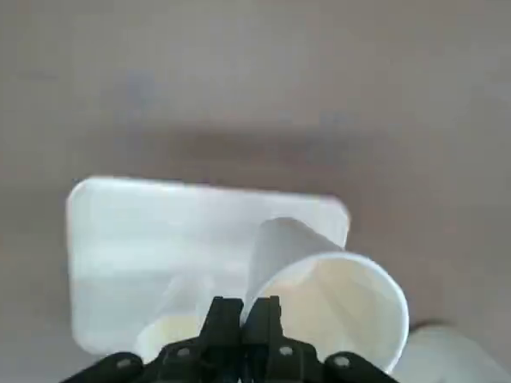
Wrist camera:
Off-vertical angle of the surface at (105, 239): 90°
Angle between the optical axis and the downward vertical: 16°
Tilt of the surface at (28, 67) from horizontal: 0°
